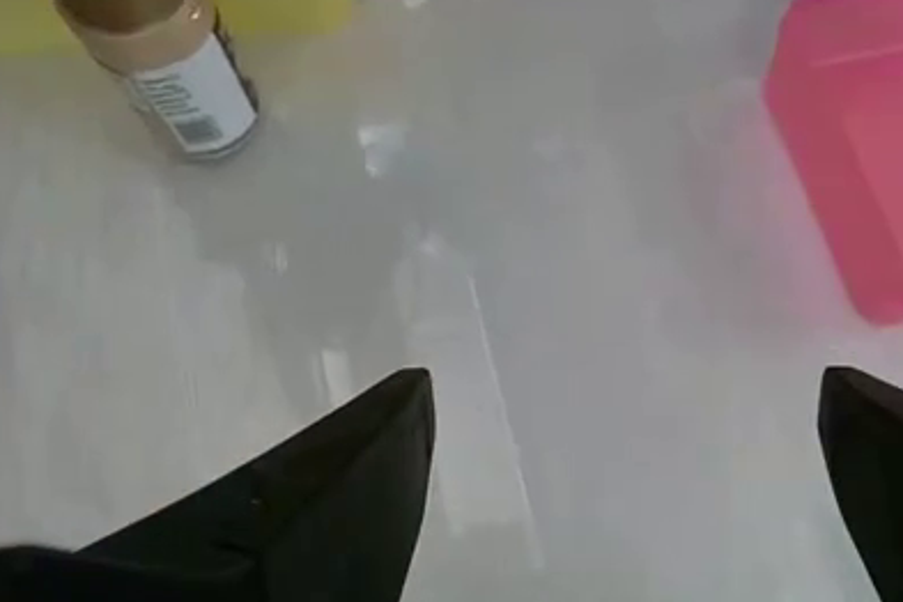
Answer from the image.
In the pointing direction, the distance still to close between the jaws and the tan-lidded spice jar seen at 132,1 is 23.7 cm.
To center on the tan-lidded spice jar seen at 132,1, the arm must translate left.
